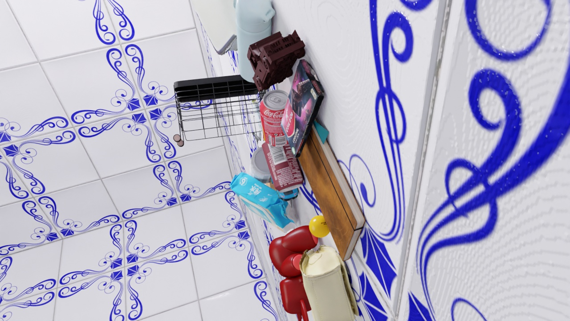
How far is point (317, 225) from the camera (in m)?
0.72
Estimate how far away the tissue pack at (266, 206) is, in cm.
107.2
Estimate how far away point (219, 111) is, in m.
0.93
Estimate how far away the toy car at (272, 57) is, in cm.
66.1
